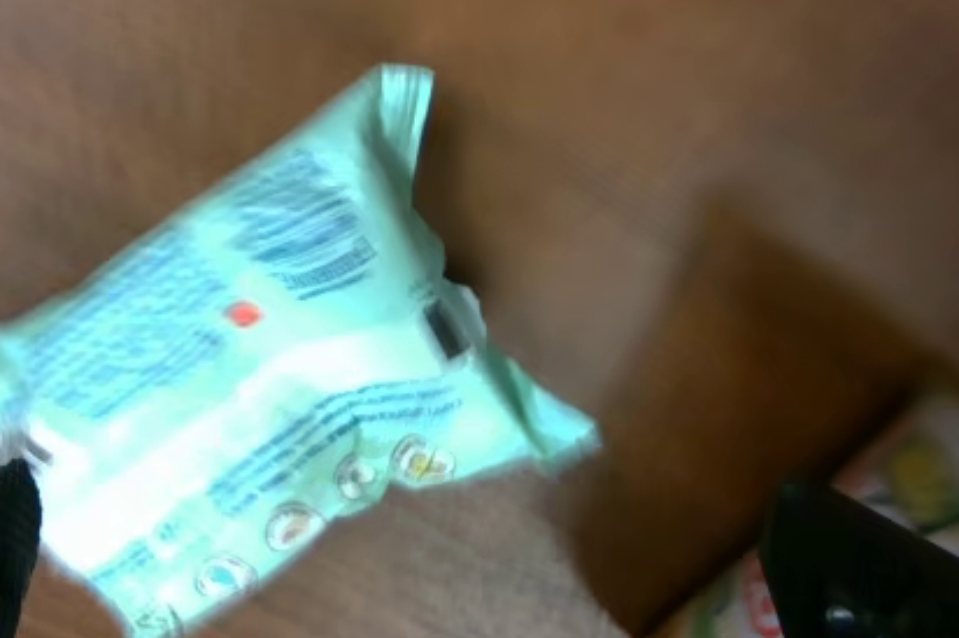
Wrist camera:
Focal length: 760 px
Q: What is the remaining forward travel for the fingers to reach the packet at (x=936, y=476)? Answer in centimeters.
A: Approximately 3.8 cm.
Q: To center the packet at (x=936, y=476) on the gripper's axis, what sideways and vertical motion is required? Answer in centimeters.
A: It's 10.1 cm to the right and 3.0 cm down in the gripper's frame.
